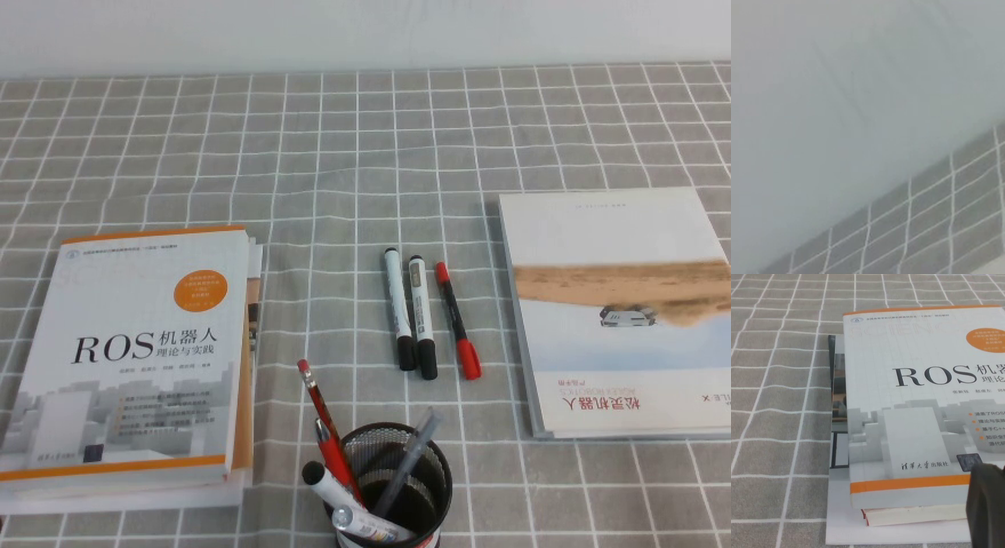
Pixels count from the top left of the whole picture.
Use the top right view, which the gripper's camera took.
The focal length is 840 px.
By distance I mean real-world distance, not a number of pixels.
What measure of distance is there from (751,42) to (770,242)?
21.4 cm

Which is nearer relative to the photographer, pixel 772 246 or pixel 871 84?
pixel 871 84

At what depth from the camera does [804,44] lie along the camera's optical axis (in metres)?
0.745

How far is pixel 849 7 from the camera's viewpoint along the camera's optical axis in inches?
28.63

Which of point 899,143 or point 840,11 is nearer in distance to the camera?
point 840,11

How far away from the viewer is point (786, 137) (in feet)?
2.594

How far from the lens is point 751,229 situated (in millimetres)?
844

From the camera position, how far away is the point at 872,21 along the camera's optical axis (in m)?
0.732

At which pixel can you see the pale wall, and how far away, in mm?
[773,56], 753 mm

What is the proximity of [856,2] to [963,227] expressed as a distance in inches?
8.49

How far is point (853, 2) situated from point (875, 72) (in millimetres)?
66

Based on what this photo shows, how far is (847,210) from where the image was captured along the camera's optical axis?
82.5 centimetres

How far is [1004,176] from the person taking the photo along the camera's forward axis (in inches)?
26.54

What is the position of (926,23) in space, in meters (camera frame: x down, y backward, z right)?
(-0.098, -0.731, 0.050)

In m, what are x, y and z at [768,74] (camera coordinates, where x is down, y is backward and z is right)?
(-0.055, -0.761, -0.088)

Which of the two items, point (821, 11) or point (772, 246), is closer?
point (821, 11)

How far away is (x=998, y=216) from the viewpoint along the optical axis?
24.62 inches

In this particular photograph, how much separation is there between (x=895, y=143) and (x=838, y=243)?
10.9 cm
